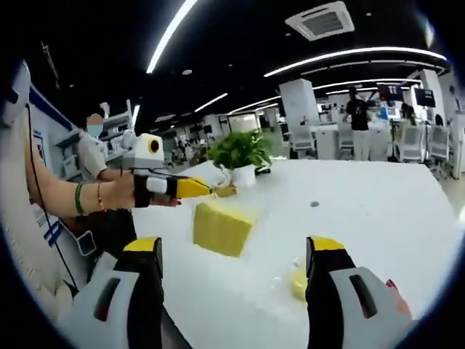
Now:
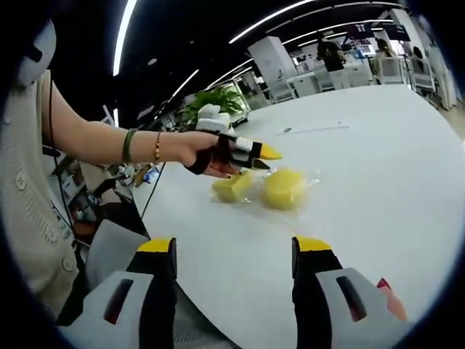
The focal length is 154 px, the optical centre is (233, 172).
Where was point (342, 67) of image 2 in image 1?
[366, 128]
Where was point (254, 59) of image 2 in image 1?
[282, 97]
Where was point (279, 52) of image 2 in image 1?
[307, 97]
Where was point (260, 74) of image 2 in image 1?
[284, 114]
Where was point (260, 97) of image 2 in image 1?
[277, 135]
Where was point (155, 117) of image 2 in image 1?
[172, 126]
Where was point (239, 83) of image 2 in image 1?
[260, 117]
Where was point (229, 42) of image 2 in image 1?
[265, 75]
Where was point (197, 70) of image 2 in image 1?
[226, 94]
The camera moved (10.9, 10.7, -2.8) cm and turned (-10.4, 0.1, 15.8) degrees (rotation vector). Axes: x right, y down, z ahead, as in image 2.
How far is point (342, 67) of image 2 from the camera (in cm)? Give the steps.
In image 1: (366, 128)
Lens distortion: too large to triangulate
Depth by eye: about 160.4 cm
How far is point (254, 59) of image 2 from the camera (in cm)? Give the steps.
In image 1: (282, 97)
Lens distortion: too large to triangulate
Depth by eye: about 429.1 cm
